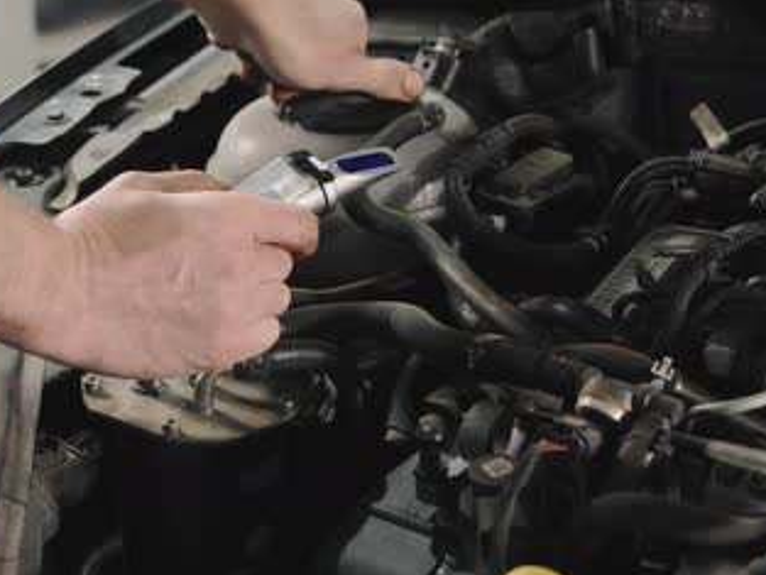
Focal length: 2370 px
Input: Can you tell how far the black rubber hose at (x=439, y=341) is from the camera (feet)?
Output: 4.4 feet
